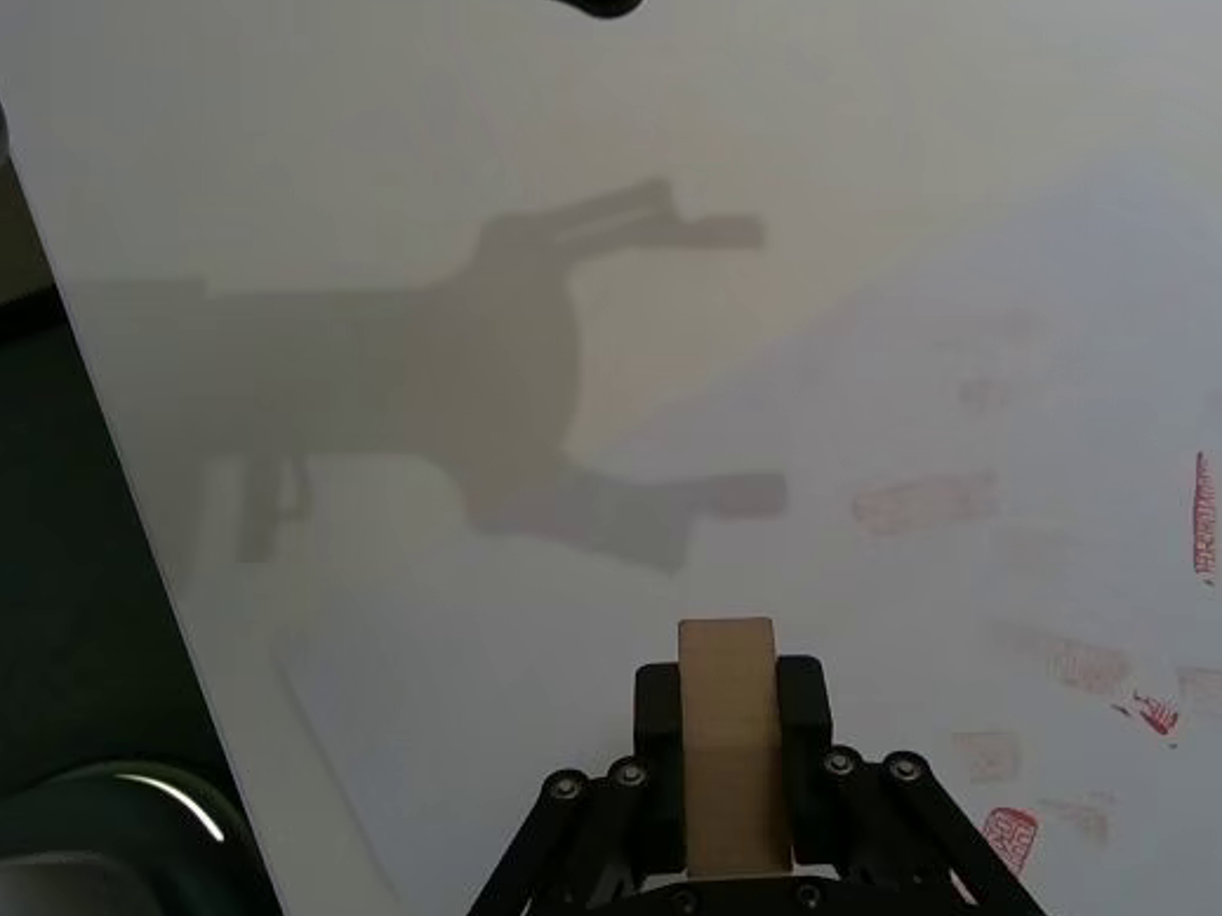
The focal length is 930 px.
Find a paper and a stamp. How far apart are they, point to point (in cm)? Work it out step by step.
Paper: at (1107, 554), depth ≈ 25.7 cm
Stamp: at (945, 498), depth ≈ 26.3 cm
Offset across the image ≈ 4.7 cm
Depth offset = 26.3 - 25.7 = 0.6 cm
Distance = √(offset across the image² + depth offset²) = √(4.7² + 0.6²) = 4.7 cm
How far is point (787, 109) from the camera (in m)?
0.311
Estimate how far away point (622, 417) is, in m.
0.269
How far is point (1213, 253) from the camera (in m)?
0.292
